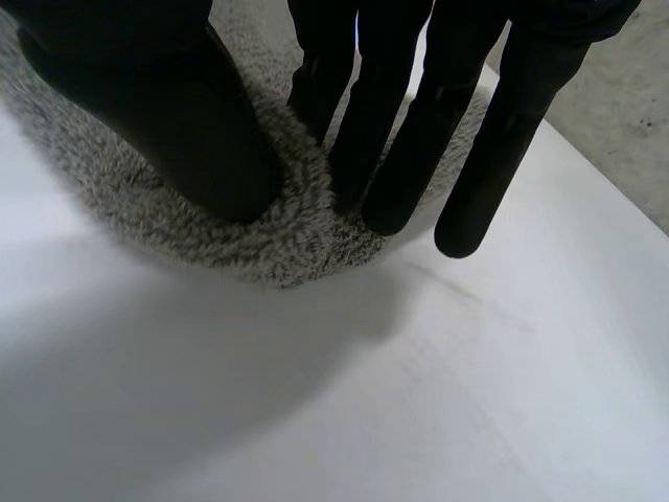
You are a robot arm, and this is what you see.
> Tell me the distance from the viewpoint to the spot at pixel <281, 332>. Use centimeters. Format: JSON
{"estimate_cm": 13.7}
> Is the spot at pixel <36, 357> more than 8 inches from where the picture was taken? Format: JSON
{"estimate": false}
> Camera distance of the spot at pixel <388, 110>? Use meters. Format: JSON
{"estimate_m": 0.135}
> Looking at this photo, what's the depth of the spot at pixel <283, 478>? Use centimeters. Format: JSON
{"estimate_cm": 10.9}
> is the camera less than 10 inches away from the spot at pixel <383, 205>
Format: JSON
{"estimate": true}
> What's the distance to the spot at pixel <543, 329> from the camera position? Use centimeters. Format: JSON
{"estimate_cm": 22.0}
